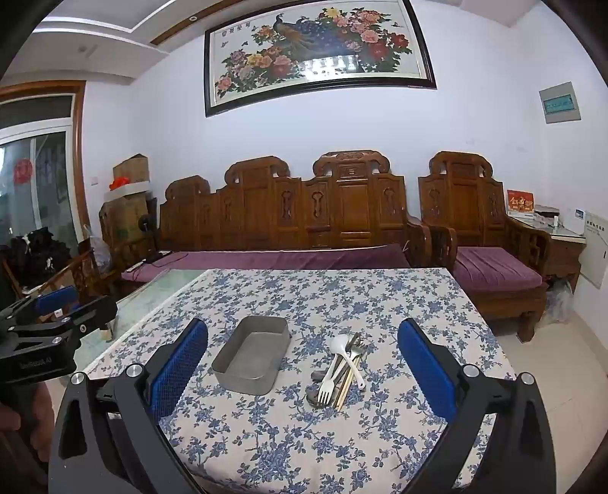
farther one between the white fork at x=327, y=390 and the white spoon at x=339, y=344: the white spoon
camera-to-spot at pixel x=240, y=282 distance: 91.2 cm
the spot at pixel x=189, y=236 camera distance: 185.9 cm
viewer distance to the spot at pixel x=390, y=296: 69.1 cm
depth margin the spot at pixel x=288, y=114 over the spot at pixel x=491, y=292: 65.8 cm
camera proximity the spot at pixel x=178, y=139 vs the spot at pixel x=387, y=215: the spot at pixel x=387, y=215
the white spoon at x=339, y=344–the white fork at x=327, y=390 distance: 13.1 cm
